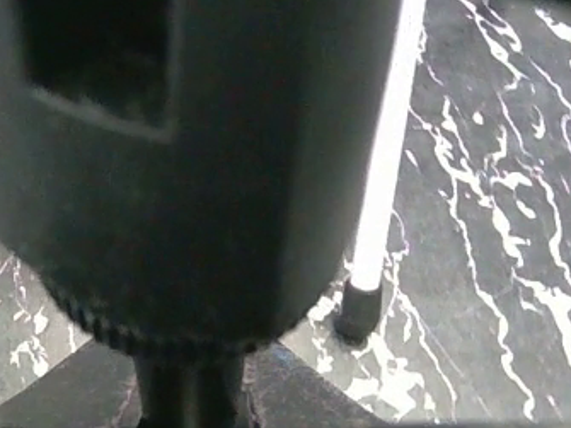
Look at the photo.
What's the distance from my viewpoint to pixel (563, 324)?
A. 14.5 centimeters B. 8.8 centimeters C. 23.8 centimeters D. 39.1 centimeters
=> D. 39.1 centimeters
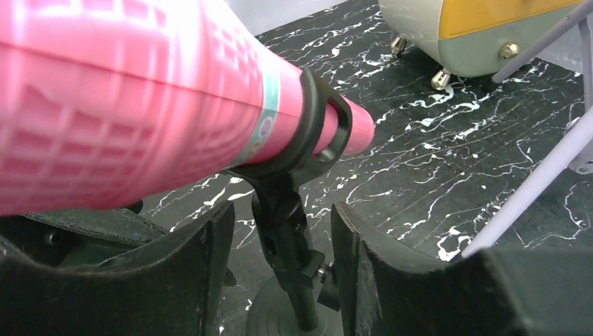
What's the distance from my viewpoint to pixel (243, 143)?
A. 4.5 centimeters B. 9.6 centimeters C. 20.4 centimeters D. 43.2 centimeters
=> B. 9.6 centimeters
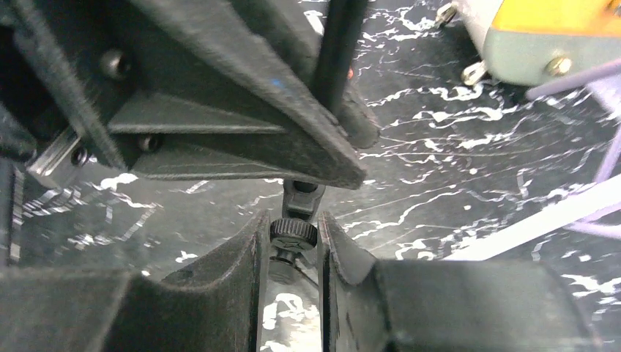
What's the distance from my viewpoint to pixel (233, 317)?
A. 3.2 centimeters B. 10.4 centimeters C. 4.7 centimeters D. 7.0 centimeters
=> D. 7.0 centimeters
